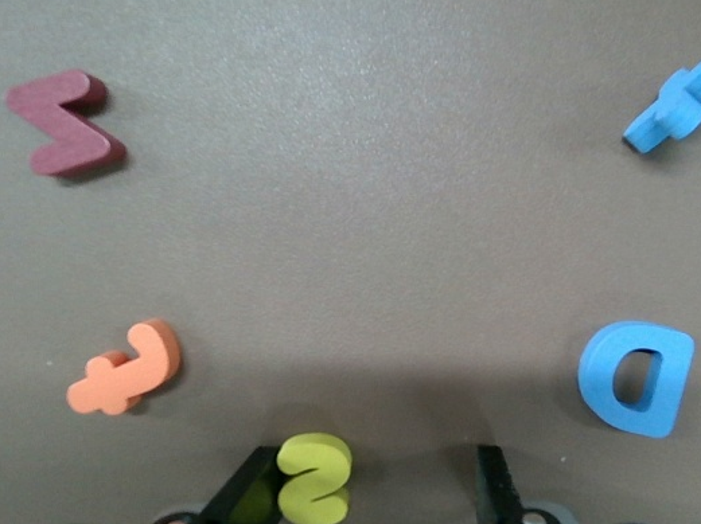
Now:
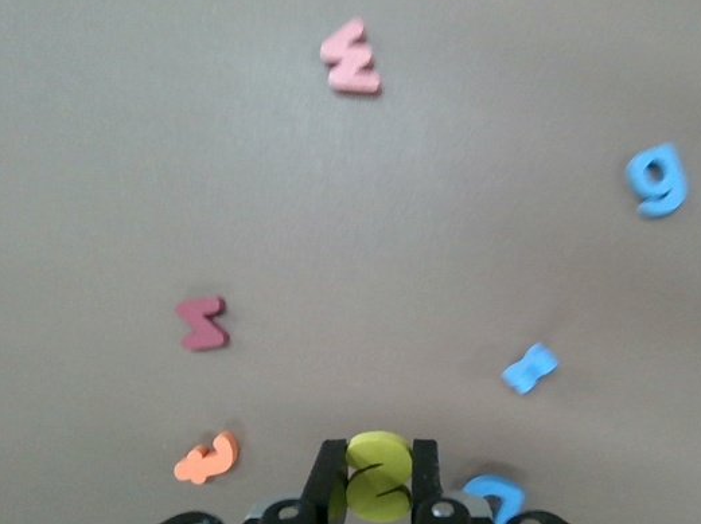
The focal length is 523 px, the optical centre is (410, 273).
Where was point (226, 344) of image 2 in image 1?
[122, 160]
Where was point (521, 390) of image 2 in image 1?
[684, 130]
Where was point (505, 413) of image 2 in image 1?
[639, 206]
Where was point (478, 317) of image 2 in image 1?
[567, 40]
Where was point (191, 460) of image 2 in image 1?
[95, 375]
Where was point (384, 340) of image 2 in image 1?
[404, 107]
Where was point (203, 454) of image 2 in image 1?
[116, 363]
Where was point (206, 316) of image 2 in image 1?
[70, 109]
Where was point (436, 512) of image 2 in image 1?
on the gripper
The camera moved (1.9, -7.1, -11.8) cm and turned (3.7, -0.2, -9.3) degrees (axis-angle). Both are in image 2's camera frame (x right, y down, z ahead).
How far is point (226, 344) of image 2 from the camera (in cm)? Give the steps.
Same point in image 1: (122, 160)
Lens distortion: small
Corrected for the turn = (122, 160) rotated by (-3.7, 0.2, 9.3) degrees = (147, 151)
Shift in y = 151 - 344 = -193 px
Pixels from centre = 151 - 273 = -122 px
Depth = (focal length · move down - pixels from centre · move ahead) / shift = (523 · (-7.1) - (-122) · (-11.8)) / (-193) = (-3713.3 - 1439.6) / (-193) = -5152.9 / (-193) = 26.7 cm
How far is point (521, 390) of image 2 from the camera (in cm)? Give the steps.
Same point in image 1: (684, 130)
Lens distortion: small
Corrected for the turn = (684, 130) rotated by (-3.7, 0.2, 9.3) degrees = (699, 211)
Shift in y = 211 - 390 = -179 px
Pixels from centre = 211 - 273 = -62 px
Depth = (focal length · move down - pixels from centre · move ahead) / shift = (523 · (-7.1) - (-62) · (-11.8)) / (-179) = (-3713.3 - 731.6) / (-179) = -4444.9 / (-179) = 24.8 cm
